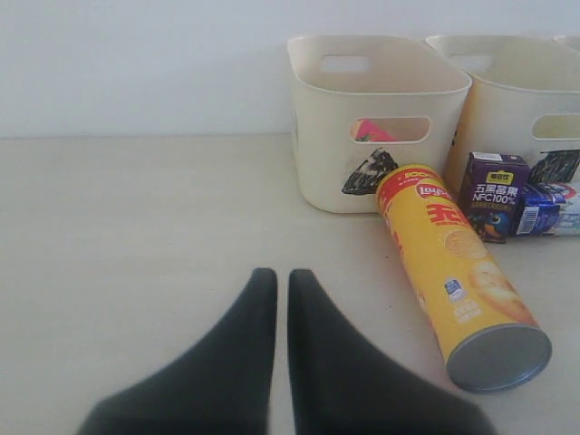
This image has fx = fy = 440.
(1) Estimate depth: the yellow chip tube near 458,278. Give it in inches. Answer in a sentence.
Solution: From where the picture was taken, the yellow chip tube near 458,278 is about 12.5 inches away.
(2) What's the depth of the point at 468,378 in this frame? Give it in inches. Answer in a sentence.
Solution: Looking through the camera, the point at 468,378 is about 12.0 inches away.
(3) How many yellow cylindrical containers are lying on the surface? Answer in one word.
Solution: One
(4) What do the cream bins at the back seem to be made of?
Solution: Plastic
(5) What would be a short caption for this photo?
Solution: Snack and drink packages beside storage bins
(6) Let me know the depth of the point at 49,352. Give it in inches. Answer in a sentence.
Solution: Looking through the camera, the point at 49,352 is about 13.3 inches away.
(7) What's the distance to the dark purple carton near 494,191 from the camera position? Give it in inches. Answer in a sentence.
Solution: The picture puts the dark purple carton near 494,191 at a depth of 17.1 inches.
